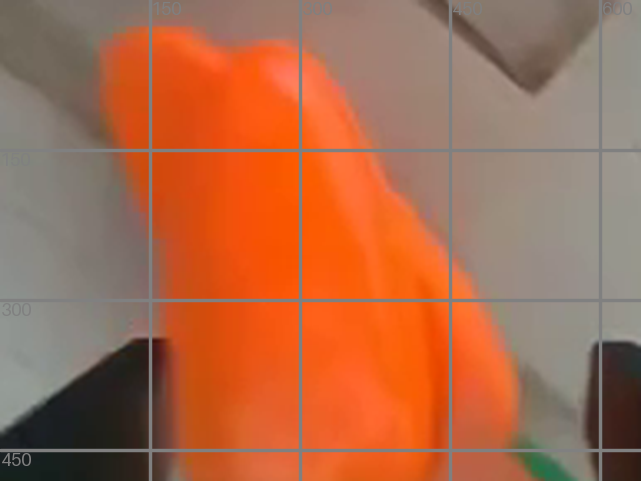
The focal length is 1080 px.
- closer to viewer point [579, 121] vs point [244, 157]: Point [244, 157]
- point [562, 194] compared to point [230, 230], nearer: Point [230, 230]
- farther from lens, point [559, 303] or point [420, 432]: Point [559, 303]
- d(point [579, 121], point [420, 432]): 5.7cm
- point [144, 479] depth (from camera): 8.9cm
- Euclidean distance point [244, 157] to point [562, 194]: 6.0cm
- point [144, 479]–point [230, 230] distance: 3.9cm
